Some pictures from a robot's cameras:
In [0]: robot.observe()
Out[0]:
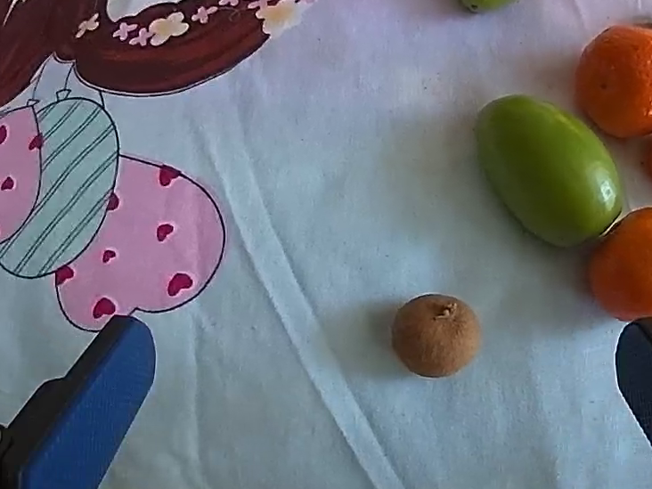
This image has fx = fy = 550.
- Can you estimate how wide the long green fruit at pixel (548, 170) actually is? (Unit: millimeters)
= 37
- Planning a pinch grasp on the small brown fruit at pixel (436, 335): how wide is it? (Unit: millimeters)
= 26
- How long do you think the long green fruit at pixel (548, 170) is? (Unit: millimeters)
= 55
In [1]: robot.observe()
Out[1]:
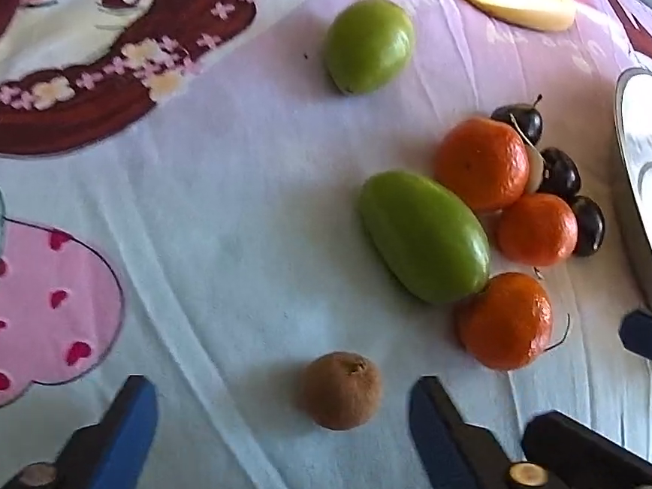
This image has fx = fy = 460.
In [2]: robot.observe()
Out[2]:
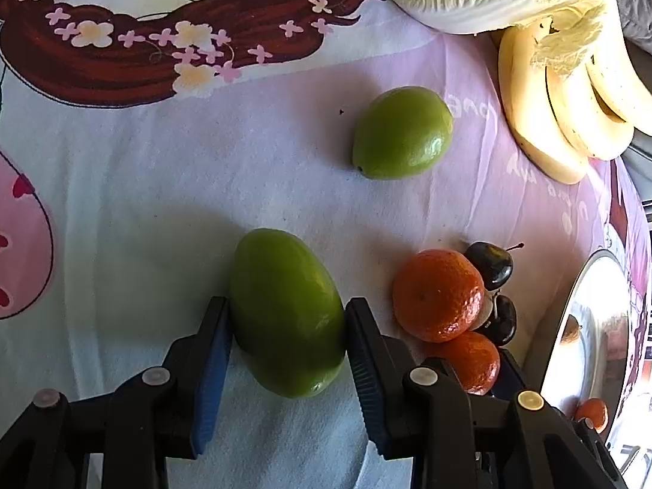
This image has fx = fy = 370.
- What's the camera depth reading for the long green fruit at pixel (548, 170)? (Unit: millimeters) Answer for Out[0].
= 160
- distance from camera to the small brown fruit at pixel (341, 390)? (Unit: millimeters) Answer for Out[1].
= 133
